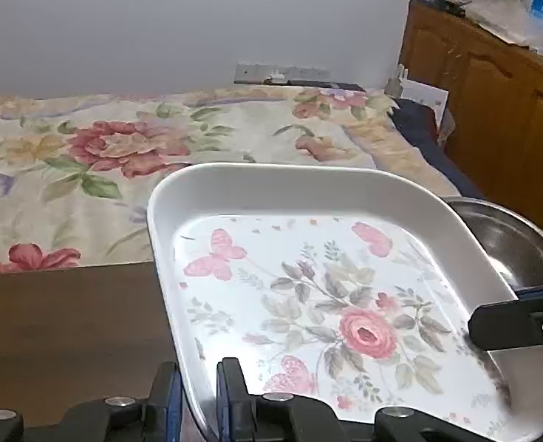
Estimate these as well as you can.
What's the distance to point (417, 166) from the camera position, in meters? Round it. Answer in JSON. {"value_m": 1.3}
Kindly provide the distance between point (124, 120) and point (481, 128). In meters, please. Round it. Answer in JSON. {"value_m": 1.3}
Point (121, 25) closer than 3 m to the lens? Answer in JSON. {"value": true}
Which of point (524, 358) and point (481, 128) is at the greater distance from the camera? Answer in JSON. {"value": "point (481, 128)"}
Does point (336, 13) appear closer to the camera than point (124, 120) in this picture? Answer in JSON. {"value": false}
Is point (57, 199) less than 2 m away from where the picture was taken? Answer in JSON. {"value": true}
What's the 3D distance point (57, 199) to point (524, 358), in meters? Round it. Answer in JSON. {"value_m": 0.9}
